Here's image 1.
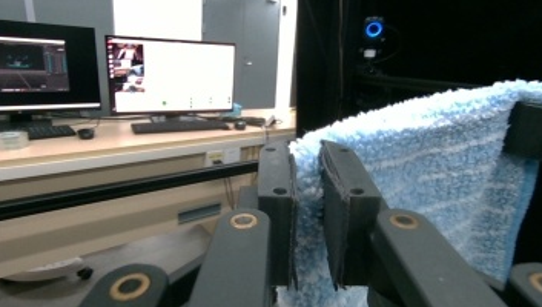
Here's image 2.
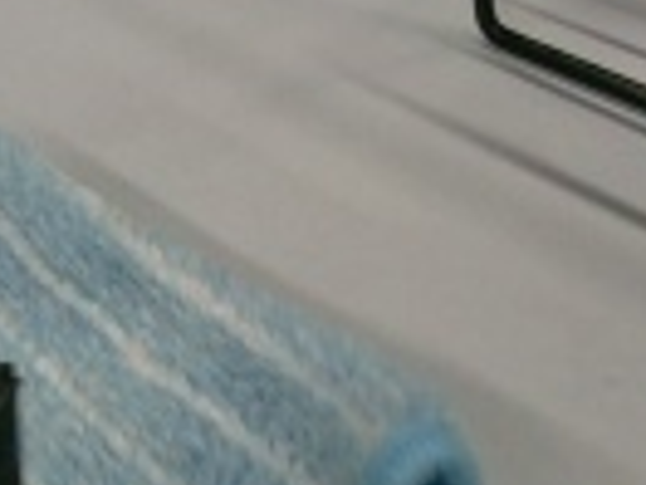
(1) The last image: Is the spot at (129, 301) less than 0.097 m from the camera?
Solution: No.
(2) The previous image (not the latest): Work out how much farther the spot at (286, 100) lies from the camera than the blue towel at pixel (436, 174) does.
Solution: Approximately 5.042 m.
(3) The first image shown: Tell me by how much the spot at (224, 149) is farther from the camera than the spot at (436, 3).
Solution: Approximately 0.351 m.
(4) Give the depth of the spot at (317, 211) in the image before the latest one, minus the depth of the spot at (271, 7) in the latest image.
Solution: -0.158 m.
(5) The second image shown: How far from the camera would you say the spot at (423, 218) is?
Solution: Approximately 0.207 m.
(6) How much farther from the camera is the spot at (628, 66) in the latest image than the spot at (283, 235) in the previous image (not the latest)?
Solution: 0.144 m.
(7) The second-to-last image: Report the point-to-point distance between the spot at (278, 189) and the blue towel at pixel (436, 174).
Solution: Approximately 0.106 m.
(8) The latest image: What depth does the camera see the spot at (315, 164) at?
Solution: Approximately 0.221 m.
